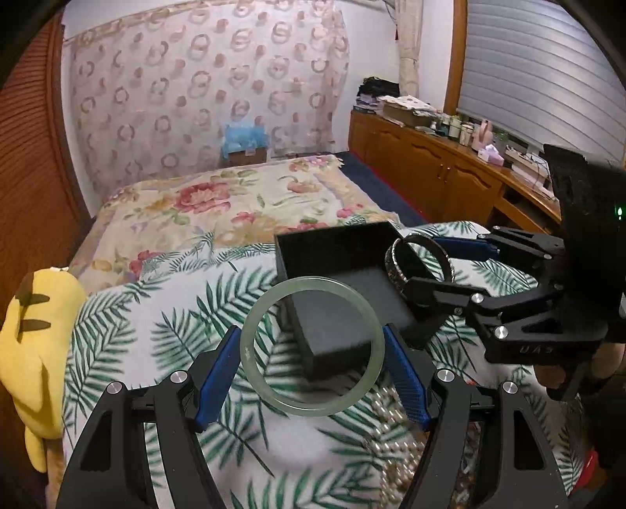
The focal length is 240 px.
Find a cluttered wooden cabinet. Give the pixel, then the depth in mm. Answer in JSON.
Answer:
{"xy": [450, 168], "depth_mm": 1208}

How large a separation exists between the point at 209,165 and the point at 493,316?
2111mm

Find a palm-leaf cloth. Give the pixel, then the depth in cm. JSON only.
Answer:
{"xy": [157, 352], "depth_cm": 18.7}

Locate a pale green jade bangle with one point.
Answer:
(250, 345)

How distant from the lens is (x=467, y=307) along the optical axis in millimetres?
114

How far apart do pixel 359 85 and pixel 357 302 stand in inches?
93.69

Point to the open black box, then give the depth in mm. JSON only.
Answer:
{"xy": [344, 313], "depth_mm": 236}

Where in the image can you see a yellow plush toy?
(31, 337)

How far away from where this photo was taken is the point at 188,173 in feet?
5.634

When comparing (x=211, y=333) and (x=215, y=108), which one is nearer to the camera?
(x=211, y=333)

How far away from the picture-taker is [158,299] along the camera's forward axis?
23.0 cm

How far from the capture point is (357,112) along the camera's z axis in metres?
1.836

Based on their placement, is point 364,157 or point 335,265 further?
point 364,157

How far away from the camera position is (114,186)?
1.437 m

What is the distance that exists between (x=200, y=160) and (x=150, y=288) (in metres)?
1.866

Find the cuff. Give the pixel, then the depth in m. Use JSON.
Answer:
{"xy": [395, 266], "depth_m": 0.159}

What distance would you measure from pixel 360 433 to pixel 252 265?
210 mm

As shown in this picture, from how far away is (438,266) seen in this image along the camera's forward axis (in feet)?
0.973

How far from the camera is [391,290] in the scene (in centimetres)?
25.8

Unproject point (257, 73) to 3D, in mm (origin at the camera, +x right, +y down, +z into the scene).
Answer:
(-438, -1515, 1408)

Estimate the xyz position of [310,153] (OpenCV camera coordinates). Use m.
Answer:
(-0.026, -1.021, 2.008)

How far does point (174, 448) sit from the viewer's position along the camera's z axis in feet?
0.137

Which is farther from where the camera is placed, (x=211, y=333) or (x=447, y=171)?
(x=447, y=171)
